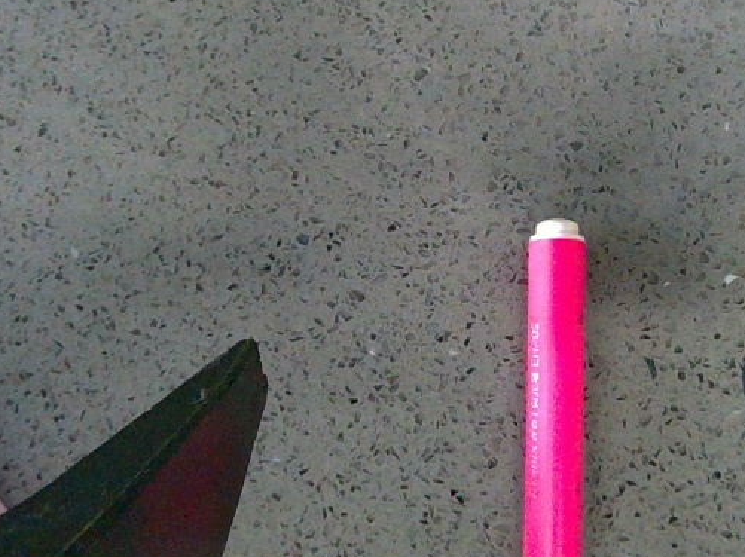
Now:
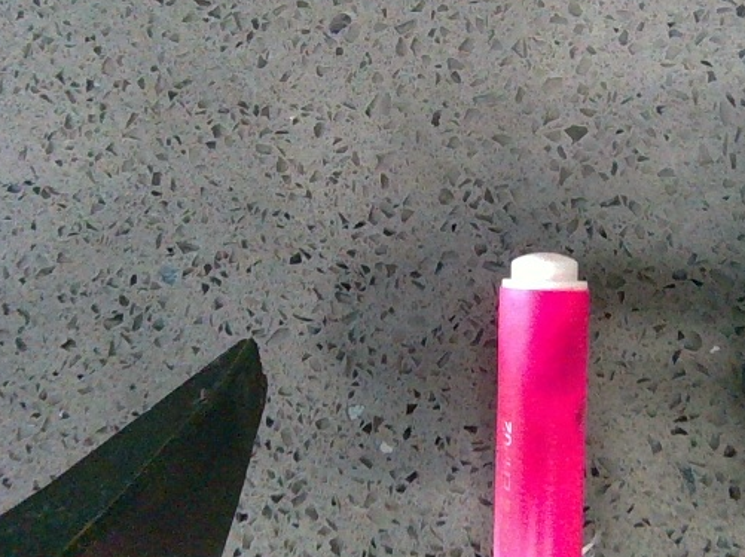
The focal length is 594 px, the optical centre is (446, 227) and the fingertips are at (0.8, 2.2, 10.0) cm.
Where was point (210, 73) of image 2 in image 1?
[333, 105]
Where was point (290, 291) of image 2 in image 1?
[388, 249]
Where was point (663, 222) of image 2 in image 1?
[633, 202]
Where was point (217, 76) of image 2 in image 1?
[338, 107]
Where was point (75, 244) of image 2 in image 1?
[237, 219]
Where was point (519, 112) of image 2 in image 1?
[539, 132]
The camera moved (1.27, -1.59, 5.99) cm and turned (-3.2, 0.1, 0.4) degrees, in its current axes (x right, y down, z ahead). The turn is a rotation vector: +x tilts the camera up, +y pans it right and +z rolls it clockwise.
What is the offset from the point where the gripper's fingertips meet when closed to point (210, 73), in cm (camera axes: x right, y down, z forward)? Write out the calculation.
Same point in image 1: (333, 105)
Lens distortion: small
Without the rotation = (333, 105) rotated by (3.2, -0.1, -0.4) degrees = (329, 71)
Parallax in x = 329 − 210 = 119 px
Pixels from centre = 329 − 446 = -117 px
Depth = (focal length × move right − pixels from centre × move ahead) ÷ parallax = (594 × 1.27 − (-117) × 5.99) ÷ 119 = (754.38 − (-700.83)) ÷ 119 = 1455.21 ÷ 119 = 12.2 cm
Right of the camera = (x − centre x) × depth ÷ focal length = (210 − 446) × 12.2 ÷ 594 = -4.8 cm
Down from the camera = (y − centre y) × depth ÷ focal length = (73 − 227) × 12.2 ÷ 594 = -3.2 cm
Offset = (right, down, depth) − fingertips = (-4.8, -3.2, 12.2) − (0.8, 2.2, 10.0) = (-5.6, -5.4, 2.2) cm
Would closing now pinch that exact spot? no
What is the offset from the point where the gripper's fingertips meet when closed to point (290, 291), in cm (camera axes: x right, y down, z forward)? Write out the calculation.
Same point in image 1: (388, 249)
Lens distortion: small
Without the rotation = (388, 249) rotated by (3.2, -0.1, -0.4) degrees = (387, 216)
Parallax in x = 387 − 290 = 97 px
Pixels from centre = 387 − 446 = -59 px
Depth = (focal length × move right − pixels from centre × move ahead) ÷ parallax = (594 × 1.27 − (-59) × 5.99) ÷ 97 = (754.38 − (-353.41)) ÷ 97 = 1107.79 ÷ 97 = 11.4 cm
Right of the camera = (x − centre x) × depth ÷ focal length = (290 − 446) × 11.4 ÷ 594 = -3.0 cm
Down from the camera = (y − centre y) × depth ÷ focal length = (291 − 227) × 11.4 ÷ 594 = 1.2 cm
Offset = (right, down, depth) − fingertips = (-3.0, 1.2, 11.4) − (0.8, 2.2, 10.0) = (-3.8, -1.0, 1.4) cm
Would closing now pinch that exact spot? no
